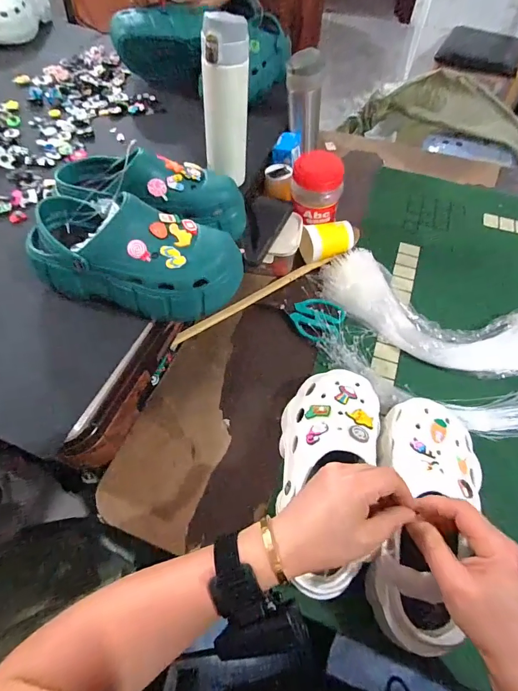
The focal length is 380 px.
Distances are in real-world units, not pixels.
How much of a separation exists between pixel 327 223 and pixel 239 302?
0.208 metres

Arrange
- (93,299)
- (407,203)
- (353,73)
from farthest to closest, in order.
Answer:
(353,73) → (407,203) → (93,299)

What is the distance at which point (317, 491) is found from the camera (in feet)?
1.018

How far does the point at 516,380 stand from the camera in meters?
0.575

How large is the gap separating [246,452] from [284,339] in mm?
187

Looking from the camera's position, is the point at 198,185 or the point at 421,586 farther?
the point at 198,185

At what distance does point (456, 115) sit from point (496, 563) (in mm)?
1128

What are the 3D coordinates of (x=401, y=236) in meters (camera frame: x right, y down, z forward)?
(0.295, -0.227, 0.796)

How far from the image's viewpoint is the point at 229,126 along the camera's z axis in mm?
575

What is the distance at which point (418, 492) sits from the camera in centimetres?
39.6

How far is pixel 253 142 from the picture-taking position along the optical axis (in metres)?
0.867

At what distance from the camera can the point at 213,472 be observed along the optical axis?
19.59 inches

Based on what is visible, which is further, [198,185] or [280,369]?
[280,369]

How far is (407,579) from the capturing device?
0.350 metres

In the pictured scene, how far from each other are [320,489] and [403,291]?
47.3cm

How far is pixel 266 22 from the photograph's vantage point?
821mm

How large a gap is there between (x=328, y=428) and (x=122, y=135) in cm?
66.8

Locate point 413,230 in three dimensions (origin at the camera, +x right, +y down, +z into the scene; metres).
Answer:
(0.316, -0.234, 0.780)

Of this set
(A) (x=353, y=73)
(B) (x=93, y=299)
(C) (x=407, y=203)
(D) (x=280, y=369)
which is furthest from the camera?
(A) (x=353, y=73)

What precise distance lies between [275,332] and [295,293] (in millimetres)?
91

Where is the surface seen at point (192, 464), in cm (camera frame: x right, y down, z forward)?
(-8.7, 15.5, 49.8)

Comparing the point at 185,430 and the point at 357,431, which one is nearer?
the point at 357,431

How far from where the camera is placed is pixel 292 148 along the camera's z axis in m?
0.732
